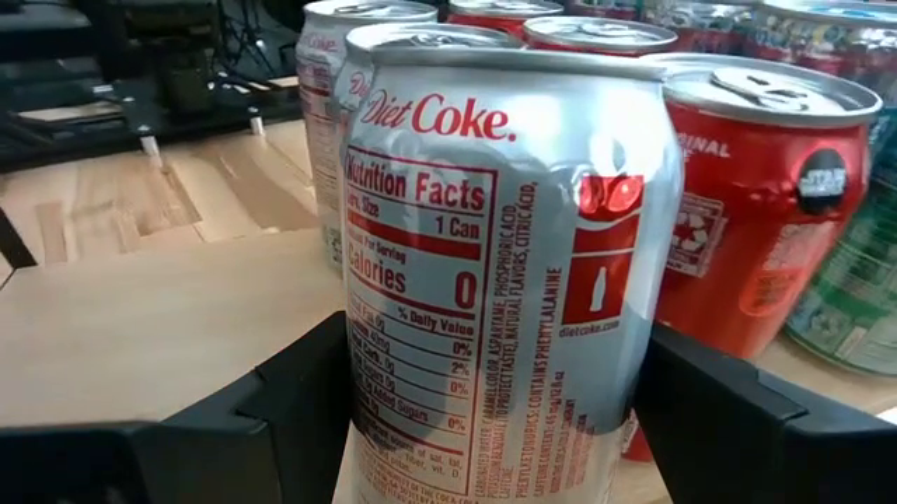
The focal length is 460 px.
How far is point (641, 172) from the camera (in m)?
0.07
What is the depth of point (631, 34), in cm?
15.8
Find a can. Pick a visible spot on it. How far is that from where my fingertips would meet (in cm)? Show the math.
Where the fingertips would meet: pixel (502, 330), depth ≈ 10.9 cm
Can: pixel (489, 252), depth ≈ 6.4 cm
Forward = object depth - fingertip depth = 6.4 - 10.9 = -4.5 cm
Right of the fingertips ≈ -0.6 cm
Down from the fingertips ≈ -1.9 cm
Distance = √(forward² + right² + down²) = √((-4.5)² + (-0.6)² + (-1.9)²) = 4.9 cm
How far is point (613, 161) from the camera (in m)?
0.06
